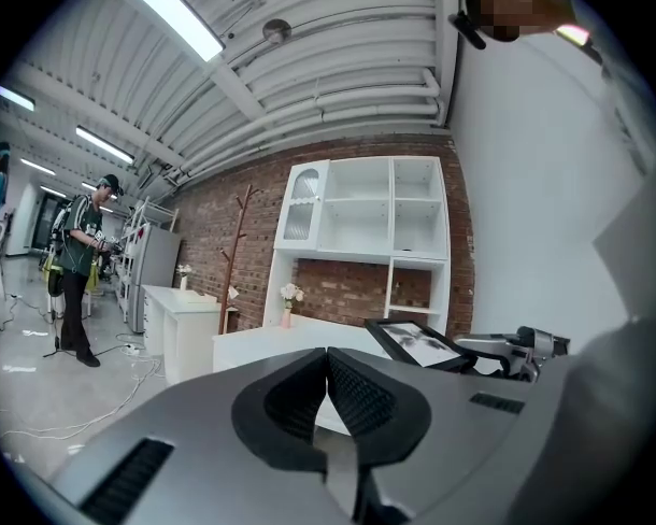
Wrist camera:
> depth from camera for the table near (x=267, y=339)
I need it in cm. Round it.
78 cm.
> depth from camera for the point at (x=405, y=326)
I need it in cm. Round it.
27 cm.
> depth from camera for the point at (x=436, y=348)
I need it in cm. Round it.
20 cm.
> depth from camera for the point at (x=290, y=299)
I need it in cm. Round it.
100 cm.
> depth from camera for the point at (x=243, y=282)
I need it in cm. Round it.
147 cm.
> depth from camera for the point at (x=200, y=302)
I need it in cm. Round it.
126 cm.
